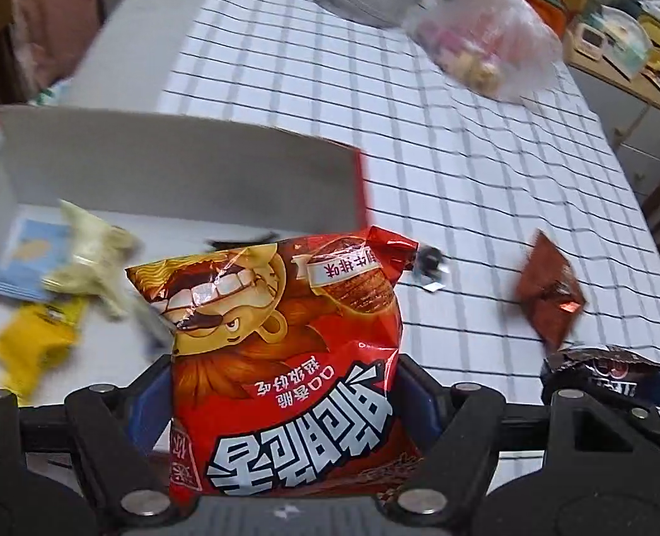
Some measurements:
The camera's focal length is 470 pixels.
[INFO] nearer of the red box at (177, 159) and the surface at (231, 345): the surface at (231, 345)
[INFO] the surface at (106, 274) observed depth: 30 cm
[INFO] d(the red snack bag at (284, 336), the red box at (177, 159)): 24 cm
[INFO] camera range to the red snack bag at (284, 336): 13 cm
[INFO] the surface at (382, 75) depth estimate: 58 cm
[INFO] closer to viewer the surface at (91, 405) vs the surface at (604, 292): the surface at (91, 405)
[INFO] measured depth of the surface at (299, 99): 51 cm
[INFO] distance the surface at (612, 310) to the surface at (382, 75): 41 cm
